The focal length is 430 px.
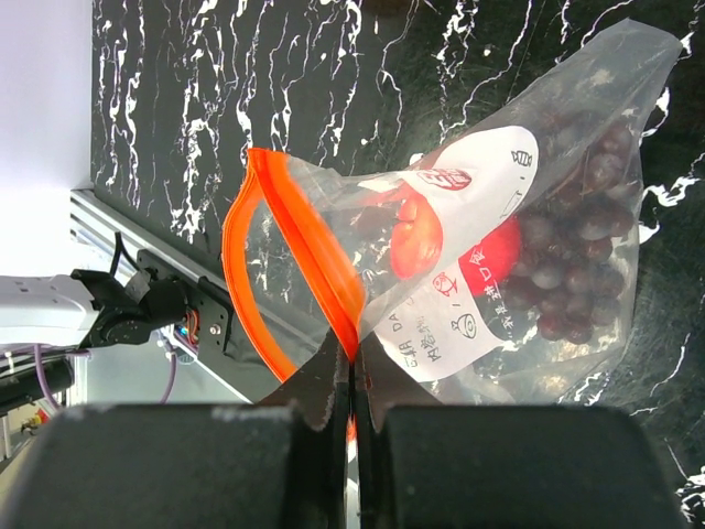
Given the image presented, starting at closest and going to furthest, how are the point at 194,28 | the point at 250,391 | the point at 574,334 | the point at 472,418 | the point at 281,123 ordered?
the point at 472,418 < the point at 574,334 < the point at 281,123 < the point at 194,28 < the point at 250,391

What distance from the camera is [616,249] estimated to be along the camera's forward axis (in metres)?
0.304

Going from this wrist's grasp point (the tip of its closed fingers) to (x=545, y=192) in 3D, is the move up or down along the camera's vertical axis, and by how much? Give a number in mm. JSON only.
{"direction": "up", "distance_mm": 75}

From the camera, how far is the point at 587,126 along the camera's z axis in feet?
0.972

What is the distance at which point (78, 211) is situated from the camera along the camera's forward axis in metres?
0.718

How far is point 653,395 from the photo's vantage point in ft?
1.015

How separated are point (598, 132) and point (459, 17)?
13.8cm

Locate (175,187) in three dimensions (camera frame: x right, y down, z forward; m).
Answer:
(-0.238, -0.107, 0.564)

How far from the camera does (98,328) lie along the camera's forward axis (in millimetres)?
468

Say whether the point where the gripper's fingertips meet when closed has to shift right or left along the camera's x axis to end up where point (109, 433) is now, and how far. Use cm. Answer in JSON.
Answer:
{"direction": "left", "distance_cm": 1.7}

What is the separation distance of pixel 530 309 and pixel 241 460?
33.4cm

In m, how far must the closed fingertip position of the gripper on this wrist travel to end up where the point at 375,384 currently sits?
0.063

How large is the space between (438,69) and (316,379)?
1.063 ft

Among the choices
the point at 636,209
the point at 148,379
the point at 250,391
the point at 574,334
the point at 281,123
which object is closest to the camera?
the point at 636,209

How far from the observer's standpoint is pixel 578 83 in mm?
294

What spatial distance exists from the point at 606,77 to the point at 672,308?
163 millimetres

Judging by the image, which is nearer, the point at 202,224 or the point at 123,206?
the point at 202,224

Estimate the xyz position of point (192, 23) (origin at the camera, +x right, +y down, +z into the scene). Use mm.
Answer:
(-188, -280, 487)

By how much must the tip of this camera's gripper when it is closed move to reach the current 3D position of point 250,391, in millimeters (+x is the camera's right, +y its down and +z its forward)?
(-135, 138, 405)

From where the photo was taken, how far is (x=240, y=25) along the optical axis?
0.449 metres

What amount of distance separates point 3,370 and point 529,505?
990mm

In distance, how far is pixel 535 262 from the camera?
0.324 meters

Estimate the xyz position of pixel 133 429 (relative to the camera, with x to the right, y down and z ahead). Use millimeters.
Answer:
(-17, 12, 32)

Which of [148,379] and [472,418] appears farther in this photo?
[148,379]

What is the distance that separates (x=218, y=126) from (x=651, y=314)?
1.510ft

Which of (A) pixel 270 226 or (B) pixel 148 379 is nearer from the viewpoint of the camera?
(A) pixel 270 226

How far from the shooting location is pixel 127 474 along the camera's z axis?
1.19 inches
